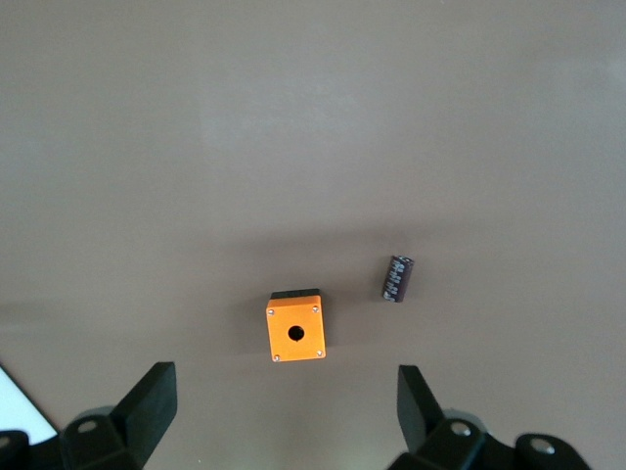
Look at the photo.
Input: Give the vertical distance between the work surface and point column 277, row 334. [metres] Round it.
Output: 0.06 m
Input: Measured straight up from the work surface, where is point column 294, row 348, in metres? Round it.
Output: 0.06 m
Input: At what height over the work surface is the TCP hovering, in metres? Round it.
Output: 0.38 m
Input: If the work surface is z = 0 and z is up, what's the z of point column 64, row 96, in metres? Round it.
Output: 0.00 m
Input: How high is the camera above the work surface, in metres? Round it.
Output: 0.53 m
